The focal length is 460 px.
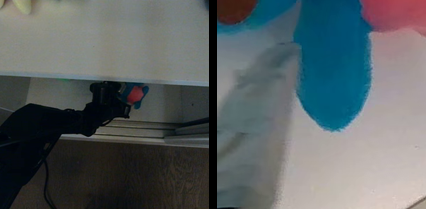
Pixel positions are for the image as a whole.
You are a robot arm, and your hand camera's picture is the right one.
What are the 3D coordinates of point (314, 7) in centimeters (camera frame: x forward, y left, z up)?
(14.0, 0.2, 2.9)

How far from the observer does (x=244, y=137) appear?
0.318ft

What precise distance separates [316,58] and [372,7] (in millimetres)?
25

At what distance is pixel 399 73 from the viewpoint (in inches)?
8.09

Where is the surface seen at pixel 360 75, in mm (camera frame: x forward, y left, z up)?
(144, -13, 9)

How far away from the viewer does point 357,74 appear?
143 millimetres

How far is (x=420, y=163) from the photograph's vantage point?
212mm

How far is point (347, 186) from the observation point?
202 mm

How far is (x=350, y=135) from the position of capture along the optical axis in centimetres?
20.1

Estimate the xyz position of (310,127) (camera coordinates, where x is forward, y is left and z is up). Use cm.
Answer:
(19.6, 0.4, -1.0)

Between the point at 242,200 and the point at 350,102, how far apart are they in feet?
0.222

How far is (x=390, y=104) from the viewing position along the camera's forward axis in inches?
8.07

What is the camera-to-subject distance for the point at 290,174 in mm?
194

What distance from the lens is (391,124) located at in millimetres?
206
